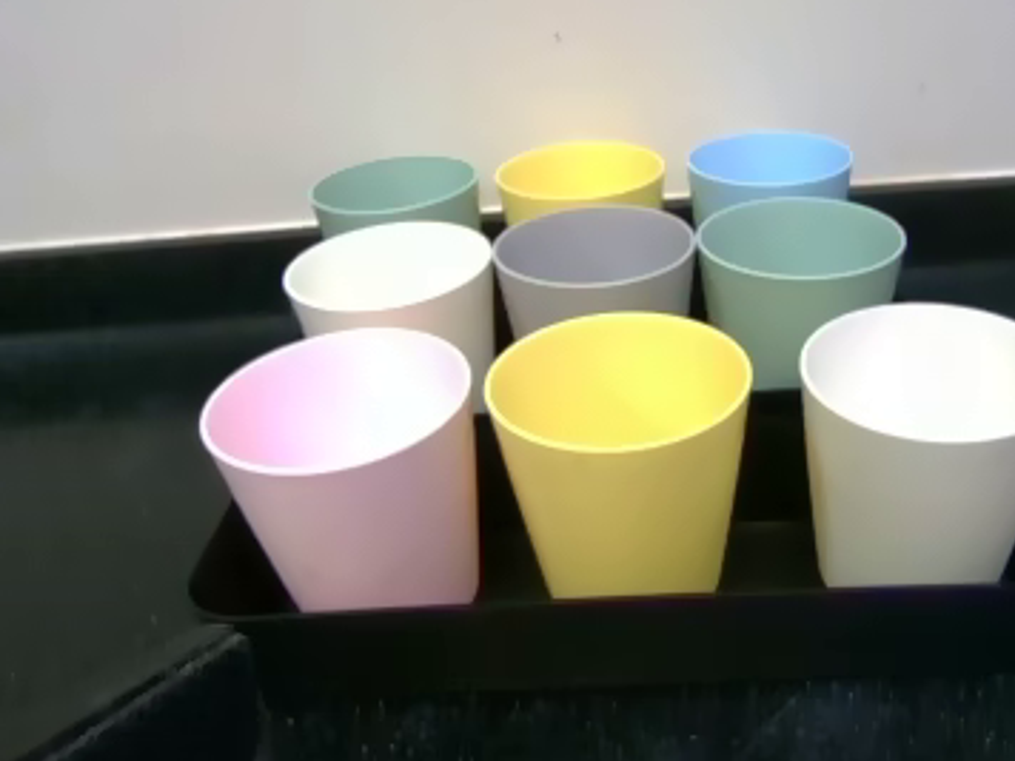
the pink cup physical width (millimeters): 67
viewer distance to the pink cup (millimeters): 291
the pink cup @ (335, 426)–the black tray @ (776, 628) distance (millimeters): 149
